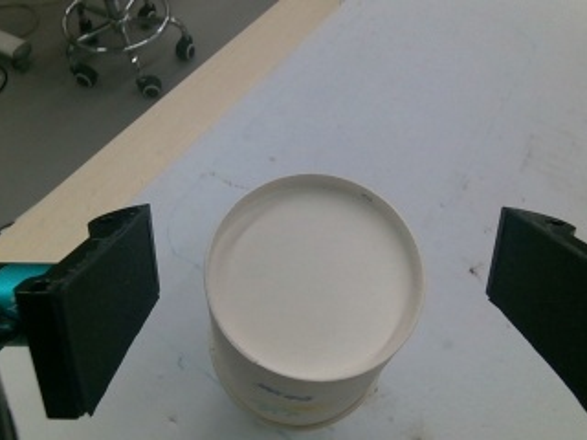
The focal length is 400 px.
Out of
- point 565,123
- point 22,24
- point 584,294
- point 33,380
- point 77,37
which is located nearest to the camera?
point 584,294

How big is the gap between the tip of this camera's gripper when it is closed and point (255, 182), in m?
0.22

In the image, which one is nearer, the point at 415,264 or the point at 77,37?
the point at 415,264

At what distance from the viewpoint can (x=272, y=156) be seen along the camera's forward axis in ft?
1.11

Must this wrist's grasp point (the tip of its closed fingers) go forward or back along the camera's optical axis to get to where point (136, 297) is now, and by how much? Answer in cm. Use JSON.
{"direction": "back", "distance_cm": 2.5}

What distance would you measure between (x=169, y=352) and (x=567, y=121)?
399 mm

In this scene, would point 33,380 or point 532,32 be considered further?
point 532,32

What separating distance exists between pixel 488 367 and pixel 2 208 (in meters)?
1.16

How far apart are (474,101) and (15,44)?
1349 mm

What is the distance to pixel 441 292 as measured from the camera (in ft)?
0.94

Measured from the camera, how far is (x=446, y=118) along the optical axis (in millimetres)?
368

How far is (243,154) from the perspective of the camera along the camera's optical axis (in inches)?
13.23

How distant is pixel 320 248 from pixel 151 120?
32.2 centimetres

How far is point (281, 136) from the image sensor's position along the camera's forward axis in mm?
348

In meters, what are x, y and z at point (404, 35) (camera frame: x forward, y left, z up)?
(0.420, -0.117, 0.194)

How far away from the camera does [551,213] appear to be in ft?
1.07

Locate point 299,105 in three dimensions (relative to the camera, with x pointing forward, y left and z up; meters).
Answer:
(0.366, -0.006, 0.105)

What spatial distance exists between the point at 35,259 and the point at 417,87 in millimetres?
363

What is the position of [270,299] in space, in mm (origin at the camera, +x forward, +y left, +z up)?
(96, 6, -19)

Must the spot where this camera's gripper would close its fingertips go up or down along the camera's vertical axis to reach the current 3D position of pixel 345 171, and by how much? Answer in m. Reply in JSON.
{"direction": "up", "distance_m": 0.048}

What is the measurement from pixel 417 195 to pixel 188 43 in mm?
1153

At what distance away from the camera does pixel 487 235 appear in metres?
0.31

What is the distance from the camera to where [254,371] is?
0.09 meters

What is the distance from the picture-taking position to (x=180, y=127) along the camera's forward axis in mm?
370

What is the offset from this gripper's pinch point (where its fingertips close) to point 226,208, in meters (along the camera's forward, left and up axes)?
(0.197, 0.060, 0.017)

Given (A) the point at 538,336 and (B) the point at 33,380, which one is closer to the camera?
(A) the point at 538,336

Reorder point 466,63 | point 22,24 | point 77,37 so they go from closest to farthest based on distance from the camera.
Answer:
1. point 466,63
2. point 77,37
3. point 22,24
